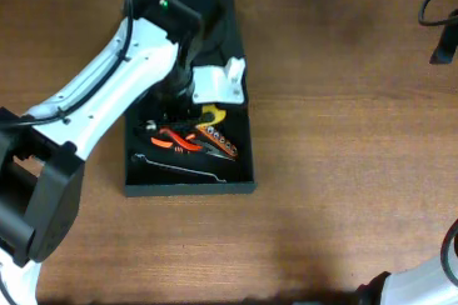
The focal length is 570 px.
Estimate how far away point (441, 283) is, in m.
0.56
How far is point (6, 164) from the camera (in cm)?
53.2
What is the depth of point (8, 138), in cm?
47.8
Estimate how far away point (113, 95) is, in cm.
52.9
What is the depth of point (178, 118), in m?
0.75
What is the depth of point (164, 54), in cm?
57.7
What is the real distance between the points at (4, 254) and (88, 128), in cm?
15.3
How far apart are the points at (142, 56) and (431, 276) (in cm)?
37.6
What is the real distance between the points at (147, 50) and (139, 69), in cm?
2.5
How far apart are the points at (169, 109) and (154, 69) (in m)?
0.19
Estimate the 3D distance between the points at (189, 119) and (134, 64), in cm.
20.8
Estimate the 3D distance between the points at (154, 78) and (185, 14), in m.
0.08
